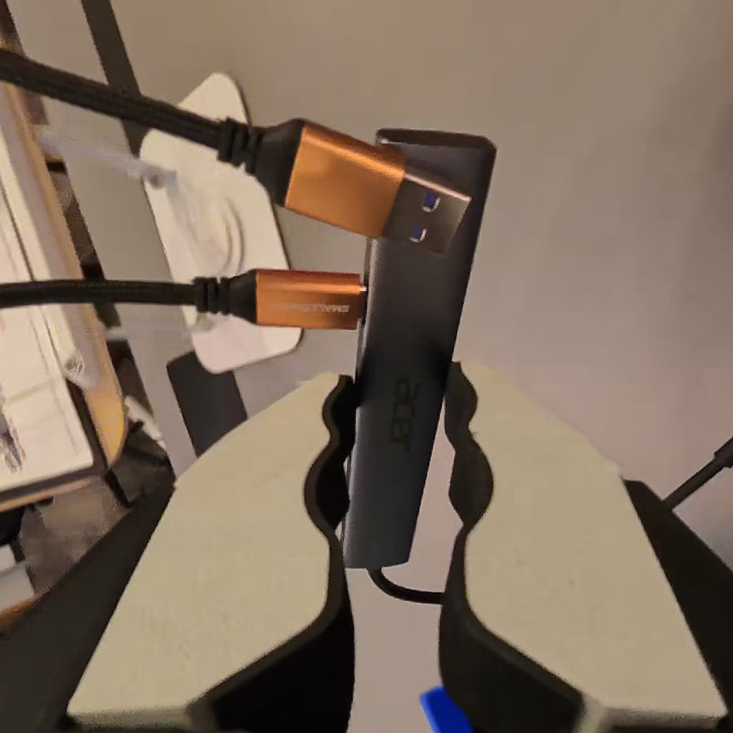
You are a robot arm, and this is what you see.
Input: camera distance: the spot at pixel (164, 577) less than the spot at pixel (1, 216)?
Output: yep
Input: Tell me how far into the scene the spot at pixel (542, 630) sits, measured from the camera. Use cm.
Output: It's 6.6 cm away.
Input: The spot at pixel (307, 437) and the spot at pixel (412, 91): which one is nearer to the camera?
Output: The spot at pixel (307, 437), by the look of it.
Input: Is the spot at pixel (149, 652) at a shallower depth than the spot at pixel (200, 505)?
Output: yep
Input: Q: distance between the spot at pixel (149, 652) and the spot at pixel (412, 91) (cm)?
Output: It's about 39.4 cm.
